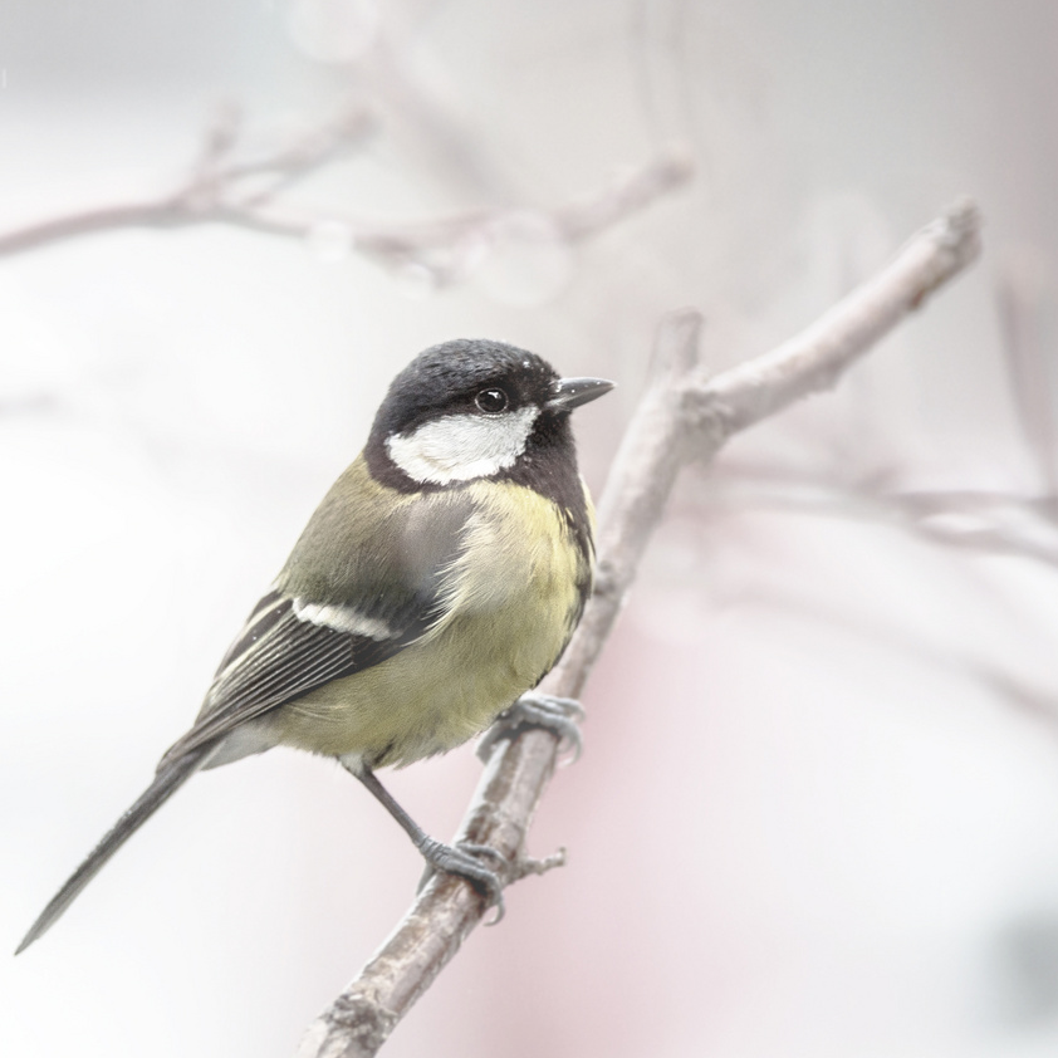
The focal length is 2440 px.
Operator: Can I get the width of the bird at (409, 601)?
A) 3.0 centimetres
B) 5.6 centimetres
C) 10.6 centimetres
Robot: B)
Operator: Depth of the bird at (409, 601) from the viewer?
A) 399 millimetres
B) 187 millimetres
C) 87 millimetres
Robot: A)
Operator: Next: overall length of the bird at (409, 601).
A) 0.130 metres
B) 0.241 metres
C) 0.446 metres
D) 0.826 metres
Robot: A)
